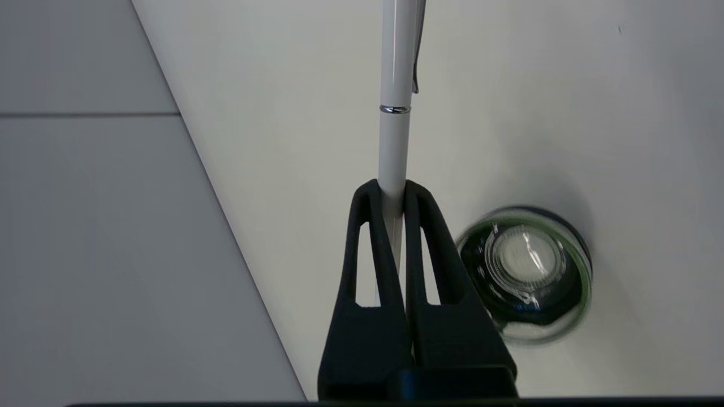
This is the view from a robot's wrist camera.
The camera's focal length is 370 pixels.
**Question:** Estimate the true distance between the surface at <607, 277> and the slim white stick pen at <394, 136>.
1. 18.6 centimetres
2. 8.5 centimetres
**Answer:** 1

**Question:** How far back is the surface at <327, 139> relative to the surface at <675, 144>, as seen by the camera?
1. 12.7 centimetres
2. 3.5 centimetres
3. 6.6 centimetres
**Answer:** 1

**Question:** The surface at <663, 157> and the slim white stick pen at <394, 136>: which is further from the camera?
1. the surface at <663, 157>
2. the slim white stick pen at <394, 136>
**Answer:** 1

